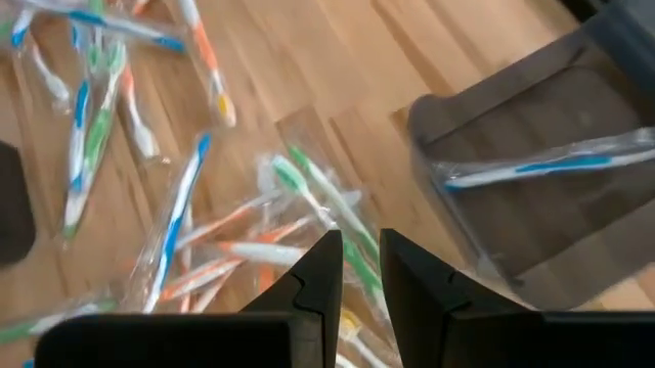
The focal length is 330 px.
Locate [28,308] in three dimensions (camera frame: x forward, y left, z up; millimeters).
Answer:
(279, 261, -107)

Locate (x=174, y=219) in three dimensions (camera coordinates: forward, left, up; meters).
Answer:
(0.252, 0.122, -0.028)

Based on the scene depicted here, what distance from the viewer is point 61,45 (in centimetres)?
33.8

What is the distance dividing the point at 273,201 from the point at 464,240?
0.149m

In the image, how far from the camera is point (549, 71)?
0.275 m

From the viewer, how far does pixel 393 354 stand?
0.779ft

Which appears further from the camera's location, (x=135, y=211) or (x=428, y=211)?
(x=135, y=211)

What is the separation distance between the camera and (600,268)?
0.755 feet

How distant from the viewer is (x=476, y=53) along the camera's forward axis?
0.948ft

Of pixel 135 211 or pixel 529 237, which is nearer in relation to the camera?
pixel 529 237

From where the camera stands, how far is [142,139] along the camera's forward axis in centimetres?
29.3

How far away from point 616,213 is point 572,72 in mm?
120

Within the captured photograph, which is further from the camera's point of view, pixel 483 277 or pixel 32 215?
pixel 32 215

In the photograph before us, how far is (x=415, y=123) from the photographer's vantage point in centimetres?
28.0

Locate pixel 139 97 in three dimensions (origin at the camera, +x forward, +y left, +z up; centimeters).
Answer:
(31.9, 18.9, 8.4)

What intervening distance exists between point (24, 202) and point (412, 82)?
370 mm

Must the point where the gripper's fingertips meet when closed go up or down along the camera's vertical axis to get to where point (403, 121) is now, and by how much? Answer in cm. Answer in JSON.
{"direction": "up", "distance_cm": 7.2}

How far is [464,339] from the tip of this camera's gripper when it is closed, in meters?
0.058

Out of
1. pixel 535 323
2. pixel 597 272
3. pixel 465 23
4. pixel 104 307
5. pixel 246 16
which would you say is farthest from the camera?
pixel 246 16

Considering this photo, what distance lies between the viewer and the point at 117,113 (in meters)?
0.315

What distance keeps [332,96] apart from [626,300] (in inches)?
10.63

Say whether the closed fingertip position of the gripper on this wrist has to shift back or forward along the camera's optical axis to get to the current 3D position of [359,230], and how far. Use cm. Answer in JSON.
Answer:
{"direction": "forward", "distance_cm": 12.8}

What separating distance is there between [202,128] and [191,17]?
12.6cm

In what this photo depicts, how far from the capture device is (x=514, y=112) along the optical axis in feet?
0.894

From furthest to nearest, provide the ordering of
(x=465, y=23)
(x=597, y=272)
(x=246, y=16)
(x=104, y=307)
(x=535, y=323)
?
(x=246, y=16) > (x=465, y=23) > (x=104, y=307) > (x=597, y=272) > (x=535, y=323)

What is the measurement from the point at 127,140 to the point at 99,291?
0.136m

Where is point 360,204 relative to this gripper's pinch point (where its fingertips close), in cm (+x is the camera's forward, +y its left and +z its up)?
(16.0, -1.2, 0.1)
